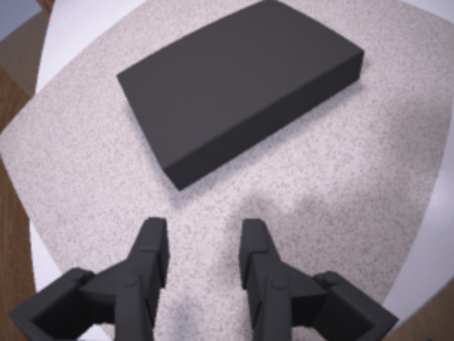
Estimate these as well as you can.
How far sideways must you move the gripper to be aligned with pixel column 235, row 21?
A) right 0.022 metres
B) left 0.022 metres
A) right 0.022 metres

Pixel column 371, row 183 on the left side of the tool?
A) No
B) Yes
A) No

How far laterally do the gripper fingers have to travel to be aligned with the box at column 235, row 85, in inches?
right 0.7 inches

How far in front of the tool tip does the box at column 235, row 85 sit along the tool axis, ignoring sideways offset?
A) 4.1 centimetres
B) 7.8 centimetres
B) 7.8 centimetres

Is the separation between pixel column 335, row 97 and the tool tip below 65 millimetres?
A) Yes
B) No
B) No

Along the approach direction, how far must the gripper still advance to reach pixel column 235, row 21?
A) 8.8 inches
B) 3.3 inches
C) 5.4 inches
C) 5.4 inches

